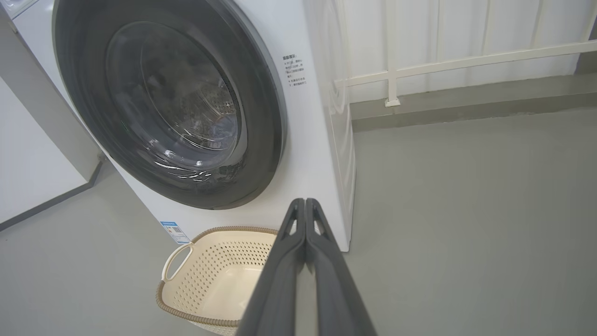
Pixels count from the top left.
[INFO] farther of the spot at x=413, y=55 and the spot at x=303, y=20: The spot at x=413, y=55
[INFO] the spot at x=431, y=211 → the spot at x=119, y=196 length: 159.6 centimetres
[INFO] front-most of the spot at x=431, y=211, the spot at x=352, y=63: The spot at x=431, y=211
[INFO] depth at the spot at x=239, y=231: 61.7 centimetres
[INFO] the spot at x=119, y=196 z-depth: 133.2 centimetres
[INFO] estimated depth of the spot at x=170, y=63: 42.7 centimetres
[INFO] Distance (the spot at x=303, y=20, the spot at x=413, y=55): 105.0 centimetres
